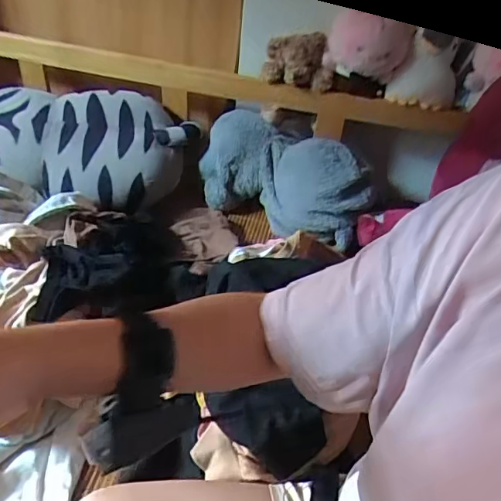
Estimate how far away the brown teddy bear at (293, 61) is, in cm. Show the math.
Endpoints: (261, 70), (333, 70)
Actual size ≈ 15.1 cm
Size in the image = 333 - 261 = 72 px
Focal length ≈ 500 px
Distance from the camera = focal length * actual size / size in the image = 500 * 15.1 / 72 = 104.9 cm
